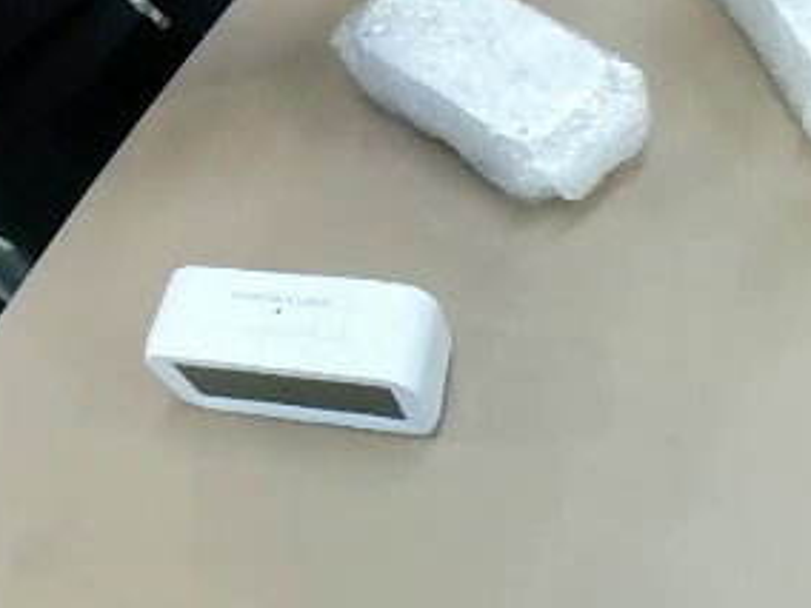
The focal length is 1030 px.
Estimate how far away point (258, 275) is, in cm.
46.6
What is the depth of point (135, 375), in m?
0.539
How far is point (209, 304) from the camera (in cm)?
46.6
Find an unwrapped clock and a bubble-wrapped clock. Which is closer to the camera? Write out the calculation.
Unwrapped clock: at (295, 343), depth ~ 45.0 cm
Bubble-wrapped clock: at (489, 72), depth ~ 50.9 cm
Comparison: 45.0 < 50.9
Answer: unwrapped clock
